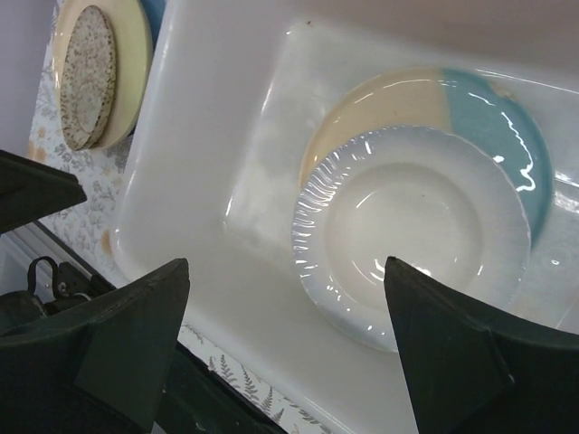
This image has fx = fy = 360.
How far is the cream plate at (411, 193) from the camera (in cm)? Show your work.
Actual size ≈ 17.9 cm
Edges: (299, 271), (515, 190)
Size in pixels = sqrt((515 - 299)^2 + (271 - 190)^2) = 231 px
Depth = focal length * actual size / size in pixels = 360 * 17.9 / 231 = 27.9 cm
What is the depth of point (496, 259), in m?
0.254
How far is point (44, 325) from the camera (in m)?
0.079
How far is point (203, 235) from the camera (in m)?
0.389
